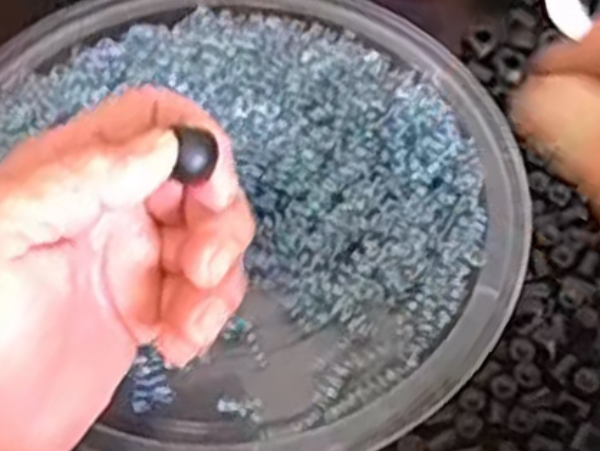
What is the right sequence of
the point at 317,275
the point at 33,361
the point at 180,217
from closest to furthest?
the point at 33,361
the point at 180,217
the point at 317,275

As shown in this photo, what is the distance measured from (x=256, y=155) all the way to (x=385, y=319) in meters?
0.083

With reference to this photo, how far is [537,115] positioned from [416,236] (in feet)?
0.423

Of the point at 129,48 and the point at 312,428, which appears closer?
the point at 312,428

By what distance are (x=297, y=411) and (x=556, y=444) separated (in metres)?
0.093

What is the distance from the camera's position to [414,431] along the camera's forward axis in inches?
14.72

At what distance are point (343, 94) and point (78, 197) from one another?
174mm

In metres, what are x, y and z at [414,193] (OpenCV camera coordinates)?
(0.046, -0.013, 0.427)

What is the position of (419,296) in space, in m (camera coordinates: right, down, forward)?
(0.046, 0.027, 0.406)

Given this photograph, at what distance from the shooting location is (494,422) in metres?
0.377

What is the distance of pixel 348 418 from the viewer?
0.379 meters

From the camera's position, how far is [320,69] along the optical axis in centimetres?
44.4

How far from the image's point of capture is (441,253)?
41.3cm

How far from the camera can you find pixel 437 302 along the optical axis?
0.403m

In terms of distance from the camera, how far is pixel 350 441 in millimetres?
372

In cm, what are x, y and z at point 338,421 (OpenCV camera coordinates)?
(1.4, 7.0, 37.8)

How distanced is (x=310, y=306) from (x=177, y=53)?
120mm

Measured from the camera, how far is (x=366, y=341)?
40.0cm

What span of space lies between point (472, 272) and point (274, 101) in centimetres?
10.5

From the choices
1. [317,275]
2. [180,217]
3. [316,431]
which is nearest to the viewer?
[180,217]

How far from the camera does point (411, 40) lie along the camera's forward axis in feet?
1.534

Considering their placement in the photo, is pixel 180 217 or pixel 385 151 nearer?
pixel 180 217
